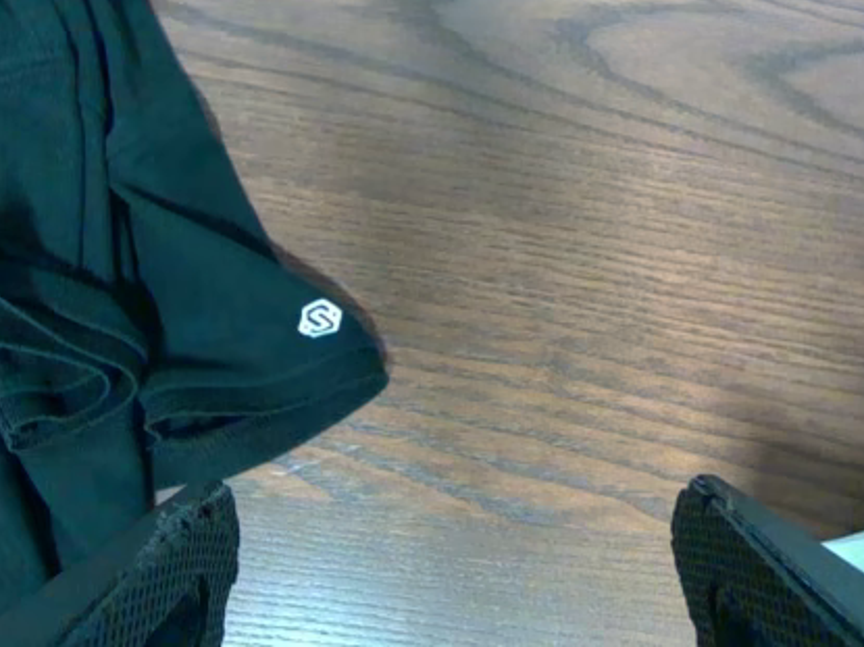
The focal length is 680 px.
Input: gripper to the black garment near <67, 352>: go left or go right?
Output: left
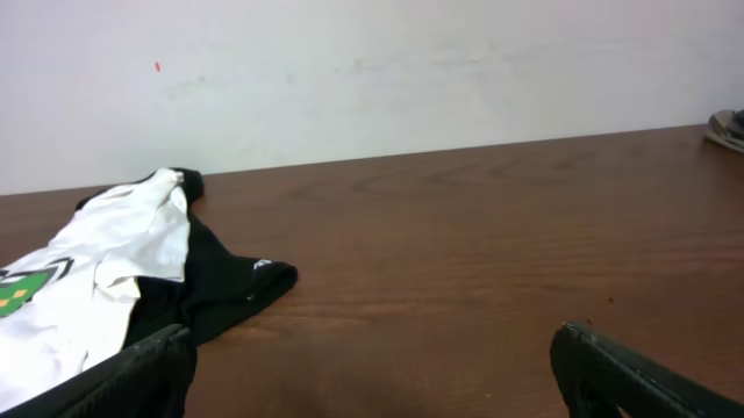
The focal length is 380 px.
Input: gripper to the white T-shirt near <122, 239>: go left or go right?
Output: left
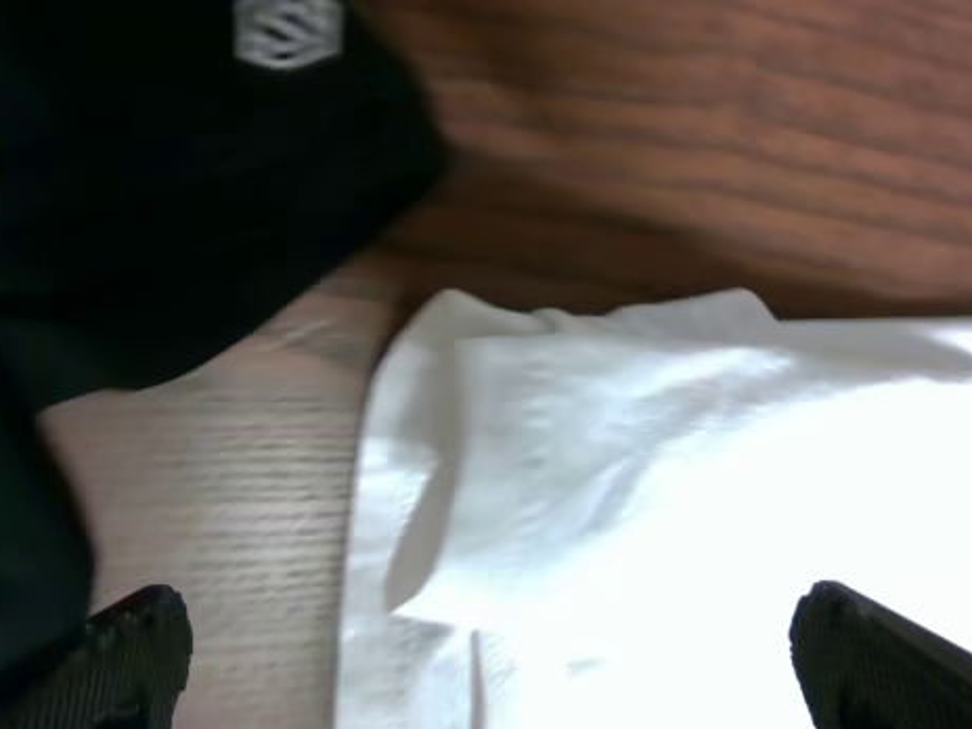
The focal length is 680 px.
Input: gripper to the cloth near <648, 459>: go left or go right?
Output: right
